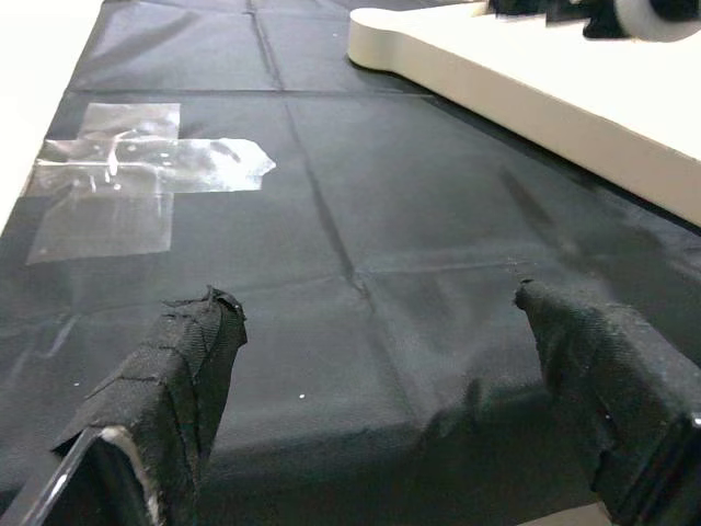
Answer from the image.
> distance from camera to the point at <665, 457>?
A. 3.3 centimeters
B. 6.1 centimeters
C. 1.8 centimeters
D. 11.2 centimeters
B
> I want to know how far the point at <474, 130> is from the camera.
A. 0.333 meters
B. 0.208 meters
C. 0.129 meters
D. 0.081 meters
A
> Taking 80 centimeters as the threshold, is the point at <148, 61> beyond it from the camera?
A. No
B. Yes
A
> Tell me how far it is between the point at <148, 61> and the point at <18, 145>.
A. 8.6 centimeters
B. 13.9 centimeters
B
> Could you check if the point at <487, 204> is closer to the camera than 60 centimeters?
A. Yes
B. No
A
